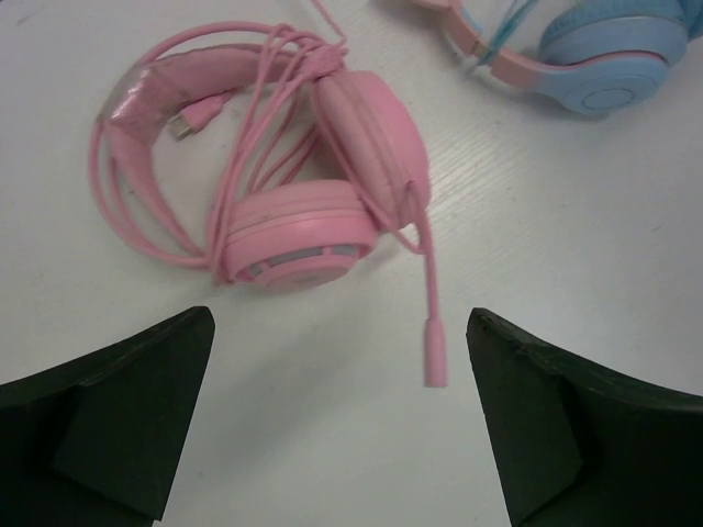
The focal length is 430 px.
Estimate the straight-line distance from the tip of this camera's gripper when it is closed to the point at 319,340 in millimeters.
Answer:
188

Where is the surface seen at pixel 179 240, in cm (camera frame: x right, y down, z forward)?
(-11.0, -1.8, 26.8)

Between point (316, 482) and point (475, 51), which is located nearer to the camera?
point (475, 51)

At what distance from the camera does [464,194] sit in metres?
0.334

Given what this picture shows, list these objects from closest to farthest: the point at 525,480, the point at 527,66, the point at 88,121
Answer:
1. the point at 525,480
2. the point at 527,66
3. the point at 88,121

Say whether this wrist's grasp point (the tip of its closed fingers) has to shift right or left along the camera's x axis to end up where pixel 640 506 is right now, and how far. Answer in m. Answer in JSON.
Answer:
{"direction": "right", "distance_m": 0.049}

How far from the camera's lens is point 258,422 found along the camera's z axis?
0.331 meters

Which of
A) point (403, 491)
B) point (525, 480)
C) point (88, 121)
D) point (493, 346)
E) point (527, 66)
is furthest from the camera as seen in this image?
point (403, 491)

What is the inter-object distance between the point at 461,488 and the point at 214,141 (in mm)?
334

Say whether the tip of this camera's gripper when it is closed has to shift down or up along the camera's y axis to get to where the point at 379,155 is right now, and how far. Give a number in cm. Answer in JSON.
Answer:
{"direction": "up", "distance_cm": 7.7}

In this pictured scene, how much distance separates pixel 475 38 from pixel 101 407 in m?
0.317

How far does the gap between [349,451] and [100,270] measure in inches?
9.28

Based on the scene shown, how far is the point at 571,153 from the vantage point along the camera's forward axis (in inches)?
13.31

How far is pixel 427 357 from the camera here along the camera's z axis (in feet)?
0.646

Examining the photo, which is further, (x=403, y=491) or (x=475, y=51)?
(x=403, y=491)

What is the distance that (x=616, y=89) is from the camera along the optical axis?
0.288 meters

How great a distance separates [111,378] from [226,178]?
17.0 centimetres

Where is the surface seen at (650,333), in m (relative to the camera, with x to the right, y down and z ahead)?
(0.243, 0.052, 0.349)

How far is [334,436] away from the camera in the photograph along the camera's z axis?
336mm

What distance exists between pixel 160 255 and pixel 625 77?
0.319 meters

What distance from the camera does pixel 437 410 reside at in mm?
340

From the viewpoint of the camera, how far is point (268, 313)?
1.077 ft

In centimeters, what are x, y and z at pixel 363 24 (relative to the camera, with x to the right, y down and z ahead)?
(0.7, -18.6, 32.4)

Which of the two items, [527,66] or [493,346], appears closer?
[493,346]

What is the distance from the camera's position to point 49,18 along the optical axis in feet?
1.015

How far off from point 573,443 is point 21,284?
37.5 cm

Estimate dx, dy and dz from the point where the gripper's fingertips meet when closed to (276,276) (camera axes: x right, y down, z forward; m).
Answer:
(-0.040, -0.012, 0.102)
